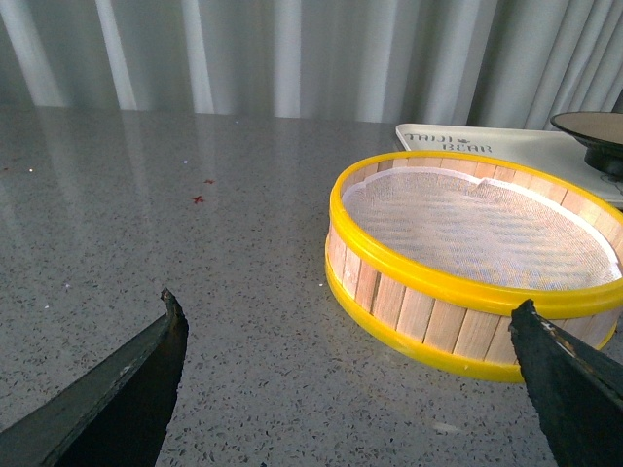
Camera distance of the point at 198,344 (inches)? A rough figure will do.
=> Around 10 in
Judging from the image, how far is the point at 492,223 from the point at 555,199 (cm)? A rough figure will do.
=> Around 6 cm
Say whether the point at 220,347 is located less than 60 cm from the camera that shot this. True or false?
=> True
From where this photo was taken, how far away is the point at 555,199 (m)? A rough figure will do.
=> Around 0.34 m
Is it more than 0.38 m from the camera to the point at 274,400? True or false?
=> False
